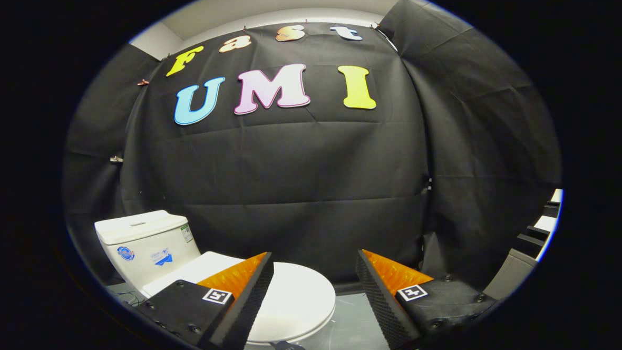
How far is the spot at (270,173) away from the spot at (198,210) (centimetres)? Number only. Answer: 47.7
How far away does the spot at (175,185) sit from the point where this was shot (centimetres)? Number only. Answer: 74.4
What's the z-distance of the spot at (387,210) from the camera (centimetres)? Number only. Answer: 79.7
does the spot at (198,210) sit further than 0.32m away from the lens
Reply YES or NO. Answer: YES
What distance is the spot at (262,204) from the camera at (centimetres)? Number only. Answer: 77.5
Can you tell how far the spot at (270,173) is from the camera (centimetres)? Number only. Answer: 77.7
